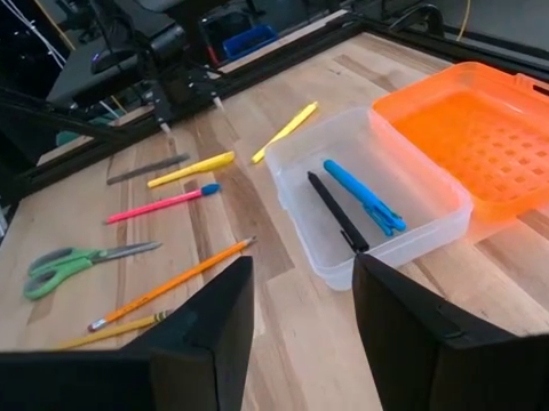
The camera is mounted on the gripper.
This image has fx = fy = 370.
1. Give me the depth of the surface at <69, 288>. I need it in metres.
0.428 metres, roughly.
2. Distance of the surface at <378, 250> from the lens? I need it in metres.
The camera is 0.279 metres from the surface at <378, 250>.
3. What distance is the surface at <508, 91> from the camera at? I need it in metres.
I'd estimate 0.392 metres.
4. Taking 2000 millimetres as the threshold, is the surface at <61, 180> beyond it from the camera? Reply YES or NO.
NO
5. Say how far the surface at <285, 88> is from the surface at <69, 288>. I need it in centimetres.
Looks like 44.6 centimetres.
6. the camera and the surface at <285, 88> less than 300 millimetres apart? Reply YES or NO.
NO
